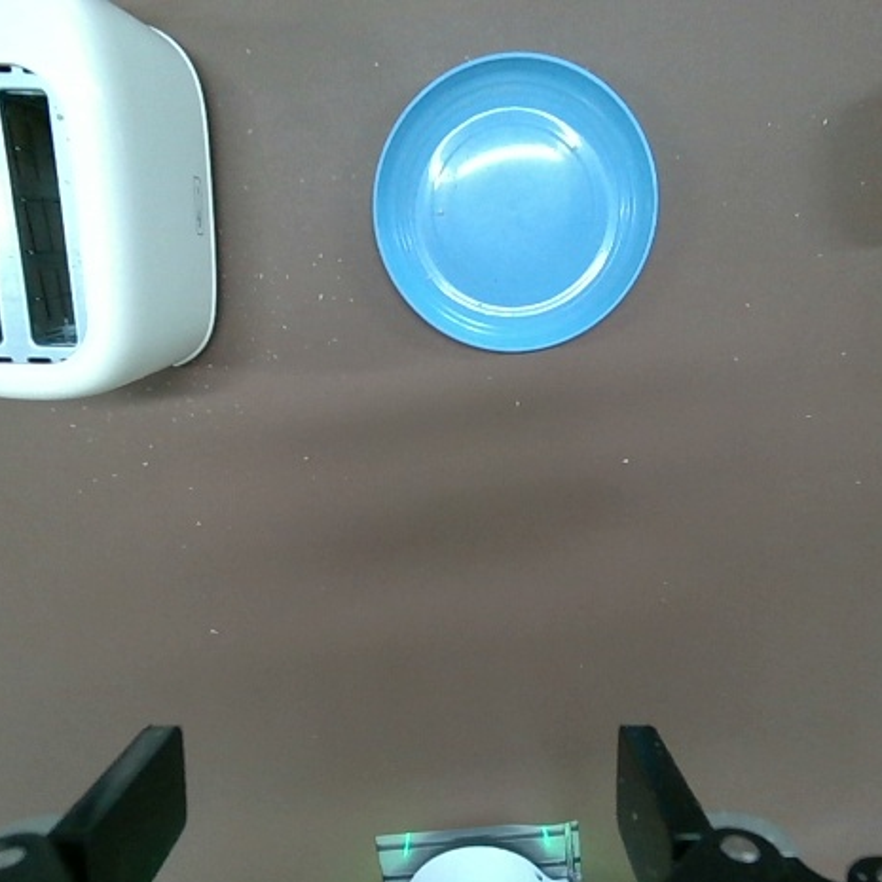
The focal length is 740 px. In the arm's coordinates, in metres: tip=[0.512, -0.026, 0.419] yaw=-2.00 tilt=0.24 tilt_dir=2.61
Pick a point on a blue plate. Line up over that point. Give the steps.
Blue plate: at (516, 184)
Going straight down, the gripper lands at: (448, 365)
Error right in the picture ~ 0.052 m
Error up in the picture ~ 0.131 m
Picture right, in the arm's axes = (cos(yaw), sin(yaw)) = (cos(-2.00), sin(-2.00)) = (-0.416, -0.909)
Picture up, in the arm's axes = (-sin(yaw), cos(yaw)) = (0.909, -0.416)
Move = error right * picture right + error up * picture up = 0.052 * (-0.416, -0.909) + 0.131 * (0.909, -0.416) = (0.097, -0.102) m
New position = tip + move = (0.512, -0.026) + (0.097, -0.102) = (0.609, -0.128) m
Length of the move = sqrt(0.097**2 + (-0.102)**2) = 0.141 m
Lined up before moving (within 0.02 m)? 0.141 >= 0.02, so no
